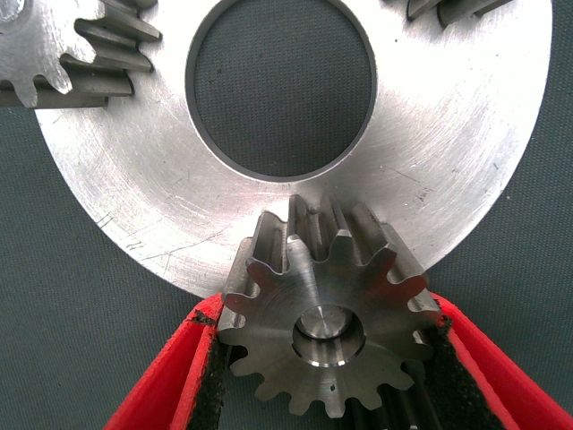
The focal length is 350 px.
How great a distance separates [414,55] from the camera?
0.290 feet

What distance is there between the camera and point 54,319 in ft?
0.409

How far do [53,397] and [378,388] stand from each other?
132 mm

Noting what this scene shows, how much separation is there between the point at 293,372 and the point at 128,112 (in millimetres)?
79

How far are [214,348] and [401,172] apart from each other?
0.067m

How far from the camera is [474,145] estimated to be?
95mm

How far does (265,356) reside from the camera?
0.076 metres

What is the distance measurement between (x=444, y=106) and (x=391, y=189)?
26mm

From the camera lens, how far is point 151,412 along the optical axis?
0.060 meters

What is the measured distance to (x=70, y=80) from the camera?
6.7 cm

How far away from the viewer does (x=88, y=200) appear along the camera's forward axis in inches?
4.02

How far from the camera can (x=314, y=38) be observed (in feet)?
0.306

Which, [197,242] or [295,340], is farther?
[197,242]

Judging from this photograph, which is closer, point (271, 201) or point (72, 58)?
point (72, 58)

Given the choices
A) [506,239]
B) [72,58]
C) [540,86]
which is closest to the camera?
[72,58]

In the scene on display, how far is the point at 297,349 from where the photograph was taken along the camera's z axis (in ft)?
0.252

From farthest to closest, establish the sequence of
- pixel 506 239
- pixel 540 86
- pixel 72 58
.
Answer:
pixel 506 239 > pixel 540 86 > pixel 72 58

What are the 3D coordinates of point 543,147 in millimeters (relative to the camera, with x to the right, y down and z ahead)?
(77, -19, 104)

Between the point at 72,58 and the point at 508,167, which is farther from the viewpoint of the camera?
the point at 508,167

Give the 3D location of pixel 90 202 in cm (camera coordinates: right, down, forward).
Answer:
(-6.0, -0.2, 10.2)

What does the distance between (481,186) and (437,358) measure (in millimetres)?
52

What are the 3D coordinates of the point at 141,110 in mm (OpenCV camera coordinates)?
(-41, -27, 93)

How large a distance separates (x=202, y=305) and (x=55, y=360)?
0.294 ft
